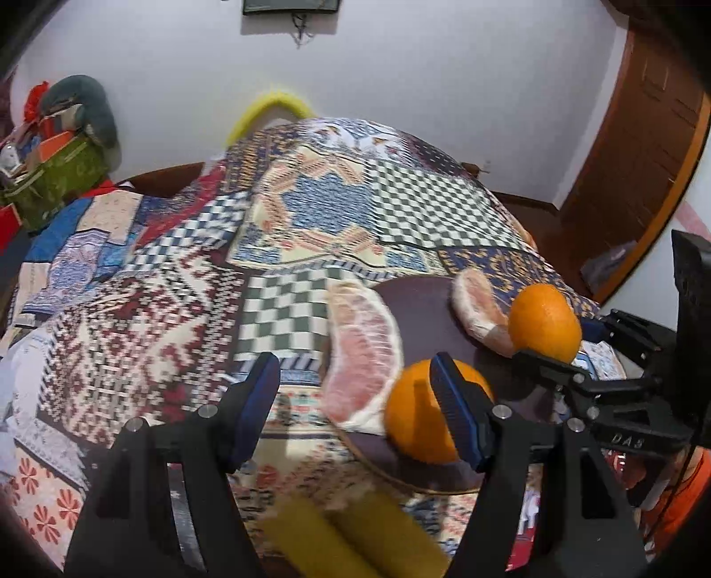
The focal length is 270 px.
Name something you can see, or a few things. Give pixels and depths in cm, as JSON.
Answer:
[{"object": "dark brown plate", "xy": [422, 303], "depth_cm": 24.3}, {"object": "small orange", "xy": [418, 423], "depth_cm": 12.9}]

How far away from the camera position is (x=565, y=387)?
4.39 inches

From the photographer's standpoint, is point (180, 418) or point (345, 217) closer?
point (180, 418)

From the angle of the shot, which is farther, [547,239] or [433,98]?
[547,239]

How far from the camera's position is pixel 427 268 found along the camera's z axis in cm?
31.8

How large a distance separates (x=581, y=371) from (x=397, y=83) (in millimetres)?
1374

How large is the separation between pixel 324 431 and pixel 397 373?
6.3 centimetres

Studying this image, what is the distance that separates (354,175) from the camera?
15.83 inches

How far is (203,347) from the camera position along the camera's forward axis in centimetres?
17.9

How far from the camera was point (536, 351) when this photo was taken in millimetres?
138

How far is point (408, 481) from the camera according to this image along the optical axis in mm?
130

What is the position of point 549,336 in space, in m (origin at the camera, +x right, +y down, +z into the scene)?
(0.116, 0.030, 0.133)

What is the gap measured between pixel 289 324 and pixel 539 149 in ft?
6.57

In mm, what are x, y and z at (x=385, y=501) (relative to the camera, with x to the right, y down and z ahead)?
(16, 118, 116)

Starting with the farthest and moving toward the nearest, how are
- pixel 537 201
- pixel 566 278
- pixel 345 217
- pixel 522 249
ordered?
1. pixel 537 201
2. pixel 566 278
3. pixel 522 249
4. pixel 345 217

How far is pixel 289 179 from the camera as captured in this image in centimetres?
34.2

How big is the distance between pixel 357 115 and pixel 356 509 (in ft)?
4.62

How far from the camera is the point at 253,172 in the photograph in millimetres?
396
